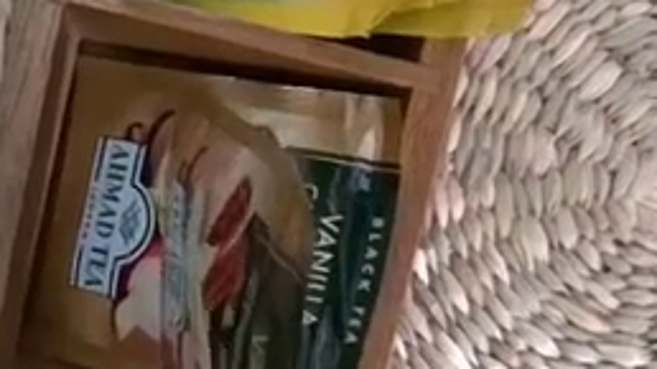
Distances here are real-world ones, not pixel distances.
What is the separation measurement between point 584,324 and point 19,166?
14.5cm

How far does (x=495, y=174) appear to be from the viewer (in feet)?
0.690

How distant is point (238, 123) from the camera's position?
0.156 metres

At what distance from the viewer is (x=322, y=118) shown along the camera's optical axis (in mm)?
153

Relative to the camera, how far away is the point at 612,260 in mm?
218

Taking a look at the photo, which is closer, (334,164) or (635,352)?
(334,164)

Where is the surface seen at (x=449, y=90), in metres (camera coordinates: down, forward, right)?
(-0.016, 0.153, 0.020)

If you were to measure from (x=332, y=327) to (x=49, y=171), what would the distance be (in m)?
0.061

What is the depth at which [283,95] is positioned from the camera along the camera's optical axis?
155mm

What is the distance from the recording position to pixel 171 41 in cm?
15.1

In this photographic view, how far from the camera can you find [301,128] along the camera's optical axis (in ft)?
0.503

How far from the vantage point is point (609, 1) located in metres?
0.216

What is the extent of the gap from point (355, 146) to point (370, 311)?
0.029 metres

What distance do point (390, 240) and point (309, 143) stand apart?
23 mm

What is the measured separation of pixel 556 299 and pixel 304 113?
0.095 meters

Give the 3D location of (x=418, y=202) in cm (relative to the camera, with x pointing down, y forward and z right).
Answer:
(0.3, 15.2, 1.5)

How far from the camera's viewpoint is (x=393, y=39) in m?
0.153

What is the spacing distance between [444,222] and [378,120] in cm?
6.2

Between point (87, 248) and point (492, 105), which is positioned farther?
point (492, 105)

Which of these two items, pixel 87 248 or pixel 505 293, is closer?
pixel 87 248

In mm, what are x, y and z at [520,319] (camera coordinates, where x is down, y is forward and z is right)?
(34, 212, 47)
